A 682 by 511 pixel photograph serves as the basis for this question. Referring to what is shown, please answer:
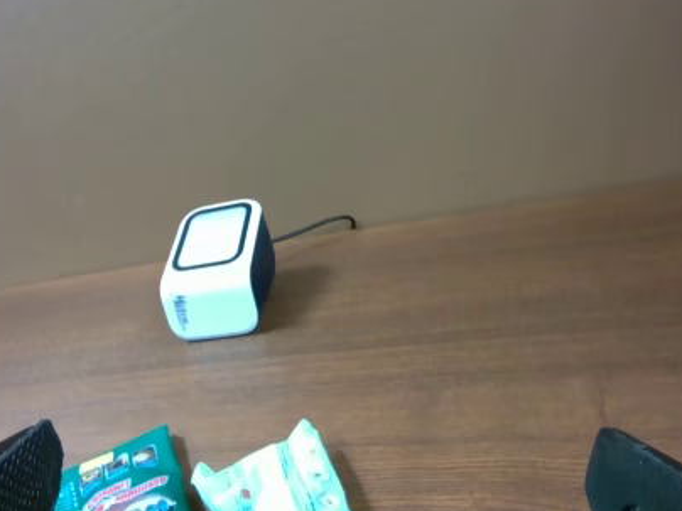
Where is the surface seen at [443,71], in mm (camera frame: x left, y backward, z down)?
(-101, -545, -183)

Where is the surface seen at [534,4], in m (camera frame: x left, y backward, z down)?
(-0.178, -0.506, -0.232)

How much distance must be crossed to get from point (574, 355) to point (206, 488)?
0.826 feet

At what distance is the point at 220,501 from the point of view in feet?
0.964

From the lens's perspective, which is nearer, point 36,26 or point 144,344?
point 144,344

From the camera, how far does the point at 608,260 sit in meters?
0.463

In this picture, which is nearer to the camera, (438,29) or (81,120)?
(438,29)

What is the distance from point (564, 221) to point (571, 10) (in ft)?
0.639

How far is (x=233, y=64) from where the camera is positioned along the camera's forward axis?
0.566 metres

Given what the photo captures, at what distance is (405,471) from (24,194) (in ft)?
1.968

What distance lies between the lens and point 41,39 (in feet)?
1.890

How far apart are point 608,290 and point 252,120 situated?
387 mm

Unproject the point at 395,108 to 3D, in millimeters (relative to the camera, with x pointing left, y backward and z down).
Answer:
(-57, -569, -152)

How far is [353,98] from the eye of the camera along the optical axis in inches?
22.39

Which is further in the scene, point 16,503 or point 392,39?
point 392,39

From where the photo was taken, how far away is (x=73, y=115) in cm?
61.5

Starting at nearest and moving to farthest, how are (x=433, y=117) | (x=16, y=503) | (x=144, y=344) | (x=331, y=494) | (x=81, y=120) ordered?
(x=16, y=503)
(x=331, y=494)
(x=144, y=344)
(x=433, y=117)
(x=81, y=120)

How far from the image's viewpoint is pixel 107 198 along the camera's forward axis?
2.183 feet

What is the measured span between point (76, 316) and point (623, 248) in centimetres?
57.0

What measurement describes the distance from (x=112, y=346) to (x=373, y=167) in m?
0.329

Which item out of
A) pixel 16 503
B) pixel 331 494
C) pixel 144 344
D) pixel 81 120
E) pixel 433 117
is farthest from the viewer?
pixel 81 120

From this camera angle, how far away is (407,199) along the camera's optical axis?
2.028 feet

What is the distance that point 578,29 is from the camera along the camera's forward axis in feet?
1.680
